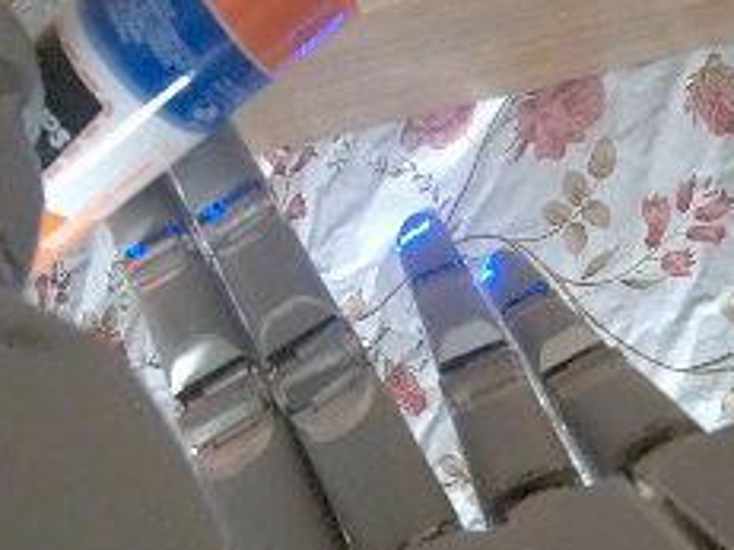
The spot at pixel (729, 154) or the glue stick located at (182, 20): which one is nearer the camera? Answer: The glue stick located at (182, 20).
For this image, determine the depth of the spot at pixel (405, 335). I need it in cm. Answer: 54 cm.
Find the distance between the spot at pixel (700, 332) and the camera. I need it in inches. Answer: 17 in.
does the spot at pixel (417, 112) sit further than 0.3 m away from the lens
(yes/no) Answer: Yes.
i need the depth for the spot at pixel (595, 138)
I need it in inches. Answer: 19 in.
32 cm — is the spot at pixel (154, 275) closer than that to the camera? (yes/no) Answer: Yes.
